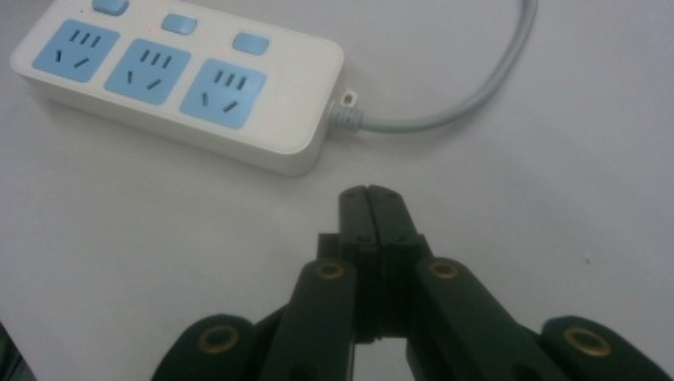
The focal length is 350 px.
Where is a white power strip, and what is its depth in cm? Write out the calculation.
Position in the image: (216, 80)
Edges: (37, 23), (329, 114)
Size in pixels = sqrt((329 - 37)**2 + (114 - 23)**2) = 306 px
True size ~ 16.5 cm
Distance from the camera = focal length * true size / size in pixels = 350 * 16.5 / 306 = 18.9 cm
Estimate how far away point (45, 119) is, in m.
0.197
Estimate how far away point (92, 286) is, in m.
0.167
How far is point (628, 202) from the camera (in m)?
0.183
